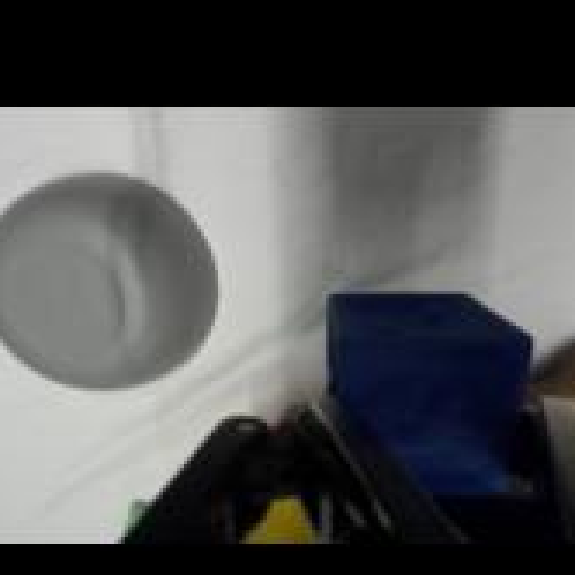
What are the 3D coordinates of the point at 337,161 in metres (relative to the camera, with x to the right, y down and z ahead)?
(0.039, -0.095, 0.325)

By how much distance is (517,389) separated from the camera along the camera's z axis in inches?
4.34

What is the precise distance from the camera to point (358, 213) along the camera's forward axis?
32.9 cm

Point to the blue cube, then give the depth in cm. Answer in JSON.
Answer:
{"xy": [427, 389], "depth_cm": 11.3}

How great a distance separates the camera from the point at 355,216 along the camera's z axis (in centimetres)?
33.0

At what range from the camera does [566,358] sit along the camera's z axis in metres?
0.30

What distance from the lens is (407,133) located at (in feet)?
1.04

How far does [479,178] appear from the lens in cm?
31.5

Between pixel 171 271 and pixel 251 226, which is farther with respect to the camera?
pixel 251 226

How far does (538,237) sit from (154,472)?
389 millimetres

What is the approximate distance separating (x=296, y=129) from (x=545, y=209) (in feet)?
0.65

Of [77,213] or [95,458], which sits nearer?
[77,213]

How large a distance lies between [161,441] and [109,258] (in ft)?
0.59

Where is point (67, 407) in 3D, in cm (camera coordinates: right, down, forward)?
(-19.6, 10.8, 38.4)

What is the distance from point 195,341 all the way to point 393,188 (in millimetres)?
197

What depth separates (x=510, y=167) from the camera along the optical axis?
1.022ft

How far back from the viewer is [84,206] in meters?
0.30

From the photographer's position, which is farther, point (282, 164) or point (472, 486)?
point (282, 164)
